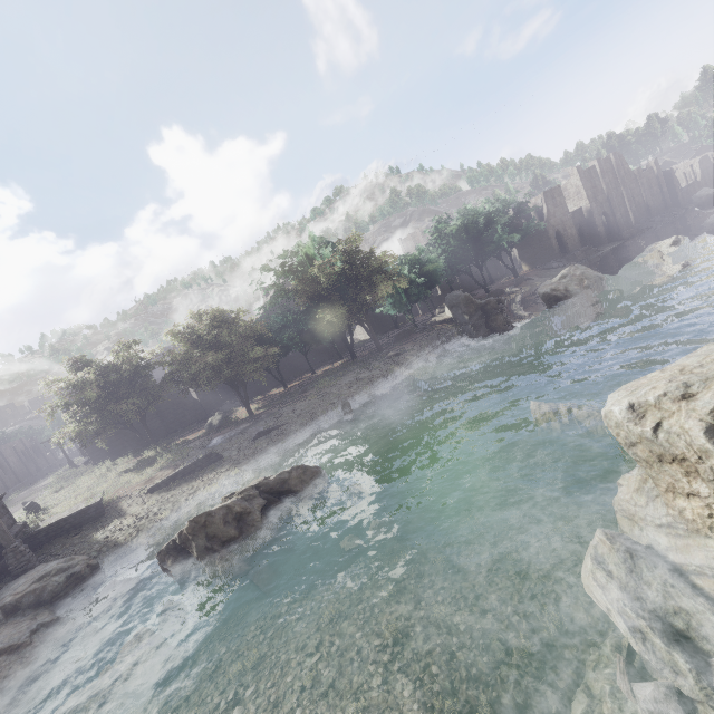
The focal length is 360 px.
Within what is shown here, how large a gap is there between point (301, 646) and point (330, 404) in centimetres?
1675

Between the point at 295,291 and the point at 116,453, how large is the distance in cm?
2163

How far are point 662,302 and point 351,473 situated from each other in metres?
22.3

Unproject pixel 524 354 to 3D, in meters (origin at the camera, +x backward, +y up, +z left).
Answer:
(-23.19, 0.18, -10.91)

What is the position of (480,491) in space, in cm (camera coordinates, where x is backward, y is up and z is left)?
(-1112, -419, -384)

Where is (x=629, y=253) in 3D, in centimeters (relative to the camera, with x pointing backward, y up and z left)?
(-4528, 1309, -3460)

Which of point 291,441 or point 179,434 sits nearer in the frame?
point 291,441

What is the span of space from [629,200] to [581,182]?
37.2 ft

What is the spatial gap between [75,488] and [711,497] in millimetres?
34120

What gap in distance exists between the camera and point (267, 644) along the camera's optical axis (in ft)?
27.4

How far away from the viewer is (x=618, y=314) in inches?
947

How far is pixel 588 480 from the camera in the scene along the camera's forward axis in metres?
9.80

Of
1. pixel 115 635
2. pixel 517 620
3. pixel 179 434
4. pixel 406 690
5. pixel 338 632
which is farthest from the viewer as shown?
pixel 179 434

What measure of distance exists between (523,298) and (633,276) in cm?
1054

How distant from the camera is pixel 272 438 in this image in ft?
70.3

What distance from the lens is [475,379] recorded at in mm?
21562

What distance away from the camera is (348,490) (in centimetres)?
1313

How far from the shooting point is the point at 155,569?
43.4 feet

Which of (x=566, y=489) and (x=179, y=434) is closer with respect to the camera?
(x=566, y=489)

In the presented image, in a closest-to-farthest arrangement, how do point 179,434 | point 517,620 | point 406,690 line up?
point 406,690
point 517,620
point 179,434

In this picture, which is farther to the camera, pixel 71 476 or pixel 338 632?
pixel 71 476

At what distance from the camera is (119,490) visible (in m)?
20.2

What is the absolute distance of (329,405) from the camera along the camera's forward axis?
24234 millimetres
